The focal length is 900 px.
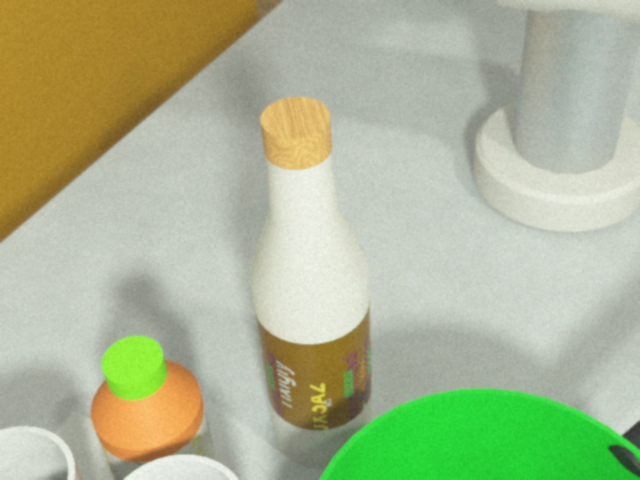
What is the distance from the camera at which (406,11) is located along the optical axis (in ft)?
2.918

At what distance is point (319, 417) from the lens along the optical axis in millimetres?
487

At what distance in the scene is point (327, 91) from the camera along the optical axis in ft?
2.618

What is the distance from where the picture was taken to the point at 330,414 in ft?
1.595

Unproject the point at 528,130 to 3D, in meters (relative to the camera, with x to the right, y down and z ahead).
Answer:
(0.149, -0.078, 0.642)

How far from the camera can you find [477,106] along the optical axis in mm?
770

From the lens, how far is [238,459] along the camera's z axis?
53.1 cm

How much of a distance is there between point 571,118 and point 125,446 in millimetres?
367

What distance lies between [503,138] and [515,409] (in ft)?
0.949

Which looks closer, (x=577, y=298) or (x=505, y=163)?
(x=577, y=298)

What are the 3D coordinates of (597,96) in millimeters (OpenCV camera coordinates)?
(186, -96, 599)

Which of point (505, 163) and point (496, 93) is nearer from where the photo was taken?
point (505, 163)

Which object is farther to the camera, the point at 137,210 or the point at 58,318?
the point at 137,210

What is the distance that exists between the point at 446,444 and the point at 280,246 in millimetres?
142

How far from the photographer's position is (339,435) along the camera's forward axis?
0.502 m

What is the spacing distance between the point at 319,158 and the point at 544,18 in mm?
265

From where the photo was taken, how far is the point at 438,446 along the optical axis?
1.528ft
